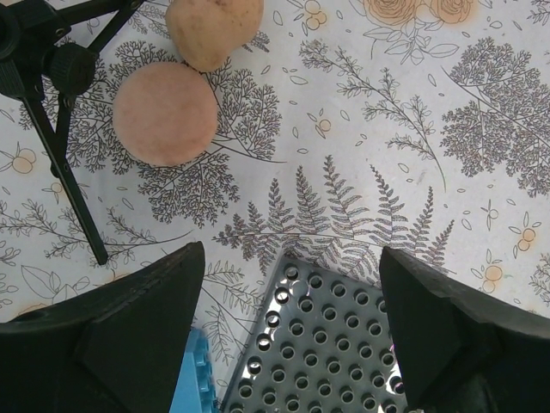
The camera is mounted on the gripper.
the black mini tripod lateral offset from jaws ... Left: 0.109 m.
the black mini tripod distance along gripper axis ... 0.061 m.
